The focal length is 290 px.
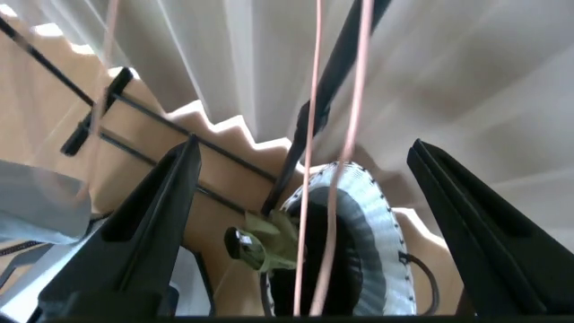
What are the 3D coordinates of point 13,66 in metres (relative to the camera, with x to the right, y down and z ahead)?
(-1.039, -0.364, 1.092)

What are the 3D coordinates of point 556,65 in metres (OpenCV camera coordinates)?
(0.268, -0.095, 0.283)

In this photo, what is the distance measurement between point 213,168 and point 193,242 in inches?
10.83

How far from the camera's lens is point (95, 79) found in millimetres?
1106

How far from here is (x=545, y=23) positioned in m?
0.26

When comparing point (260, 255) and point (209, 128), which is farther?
point (209, 128)

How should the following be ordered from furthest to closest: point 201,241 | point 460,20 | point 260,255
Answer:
point 201,241, point 260,255, point 460,20

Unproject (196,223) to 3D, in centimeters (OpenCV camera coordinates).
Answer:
(-31.6, 22.0, 103.3)

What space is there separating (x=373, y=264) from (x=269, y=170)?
1.629 ft

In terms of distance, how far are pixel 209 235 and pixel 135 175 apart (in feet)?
1.15

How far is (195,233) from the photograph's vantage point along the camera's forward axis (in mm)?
1025

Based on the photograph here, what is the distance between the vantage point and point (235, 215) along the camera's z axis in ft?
3.45

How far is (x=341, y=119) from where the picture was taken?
0.60 metres

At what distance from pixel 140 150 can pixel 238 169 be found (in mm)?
369

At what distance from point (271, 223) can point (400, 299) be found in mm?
377

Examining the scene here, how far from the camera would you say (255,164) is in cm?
110.8

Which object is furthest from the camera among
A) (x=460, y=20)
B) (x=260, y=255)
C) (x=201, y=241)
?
(x=201, y=241)

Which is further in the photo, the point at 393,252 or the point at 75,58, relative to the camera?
the point at 75,58

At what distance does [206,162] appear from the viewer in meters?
1.09

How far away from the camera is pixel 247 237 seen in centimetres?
58.3

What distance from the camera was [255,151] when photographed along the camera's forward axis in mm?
1115

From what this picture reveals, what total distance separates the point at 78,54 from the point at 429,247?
1536 mm

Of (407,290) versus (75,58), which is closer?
(407,290)
